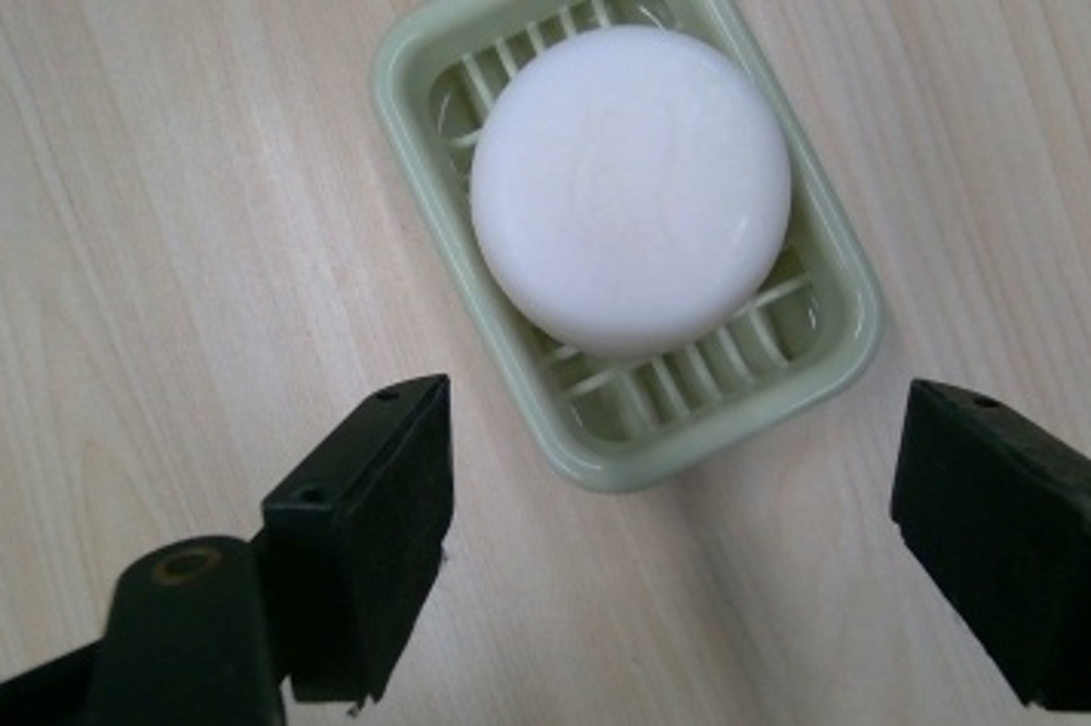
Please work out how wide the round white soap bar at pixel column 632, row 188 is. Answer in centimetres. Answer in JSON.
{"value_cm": 6.3}
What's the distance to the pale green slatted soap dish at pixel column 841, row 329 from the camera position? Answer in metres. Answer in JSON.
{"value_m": 0.150}
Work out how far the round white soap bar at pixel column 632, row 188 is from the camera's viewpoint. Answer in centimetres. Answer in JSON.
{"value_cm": 12.7}
